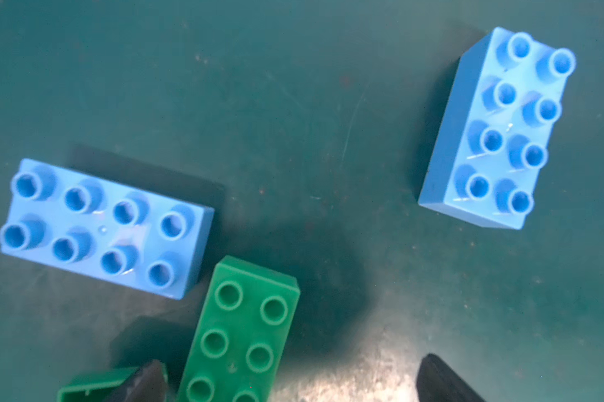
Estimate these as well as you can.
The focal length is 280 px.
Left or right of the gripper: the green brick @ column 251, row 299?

Left!

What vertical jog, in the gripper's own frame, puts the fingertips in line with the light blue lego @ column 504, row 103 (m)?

The up/down offset of the light blue lego @ column 504, row 103 from the tool axis, in the gripper frame, is 0.074 m up.

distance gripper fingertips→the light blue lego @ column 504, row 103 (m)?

About 0.119 m from the light blue lego @ column 504, row 103.

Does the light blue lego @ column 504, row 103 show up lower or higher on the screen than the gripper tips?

The light blue lego @ column 504, row 103 is higher in the photo.

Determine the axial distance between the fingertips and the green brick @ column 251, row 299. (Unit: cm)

Approximately 1.5 cm.

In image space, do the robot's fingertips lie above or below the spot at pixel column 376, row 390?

The robot's fingertips appear above the spot at pixel column 376, row 390 in the image.

